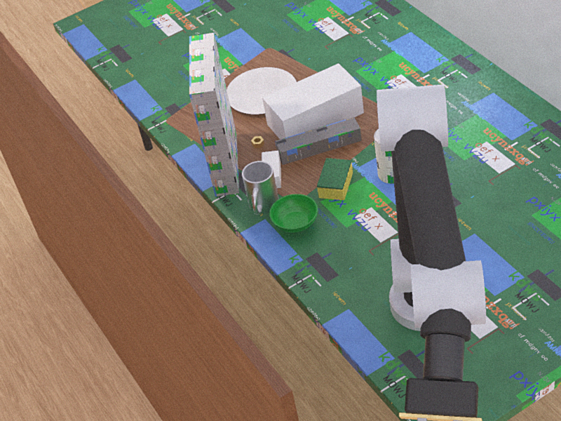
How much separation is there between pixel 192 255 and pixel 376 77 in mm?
937

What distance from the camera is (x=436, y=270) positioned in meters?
1.693

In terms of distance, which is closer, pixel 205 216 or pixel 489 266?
pixel 489 266

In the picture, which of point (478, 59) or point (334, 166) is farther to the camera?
point (478, 59)

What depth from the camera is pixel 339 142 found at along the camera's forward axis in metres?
2.462

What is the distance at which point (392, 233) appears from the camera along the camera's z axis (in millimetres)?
2268

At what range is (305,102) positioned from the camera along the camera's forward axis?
2470mm

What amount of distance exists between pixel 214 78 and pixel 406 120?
0.605 metres

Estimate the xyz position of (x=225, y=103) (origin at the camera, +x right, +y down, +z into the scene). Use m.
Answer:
(-0.122, -0.237, 2.381)

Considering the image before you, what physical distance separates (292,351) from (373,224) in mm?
784

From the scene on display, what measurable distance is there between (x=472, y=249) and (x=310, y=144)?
46.3 centimetres

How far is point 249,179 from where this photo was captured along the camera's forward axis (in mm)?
2361

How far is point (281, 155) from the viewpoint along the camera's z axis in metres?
2.438

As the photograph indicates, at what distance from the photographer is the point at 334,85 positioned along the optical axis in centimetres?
250.0

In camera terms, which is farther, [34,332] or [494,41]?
[34,332]

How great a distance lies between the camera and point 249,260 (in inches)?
127.07

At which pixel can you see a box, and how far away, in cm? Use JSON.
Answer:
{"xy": [313, 102], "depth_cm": 246.6}

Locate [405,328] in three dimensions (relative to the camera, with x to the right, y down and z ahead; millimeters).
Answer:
(243, 230, 2090)
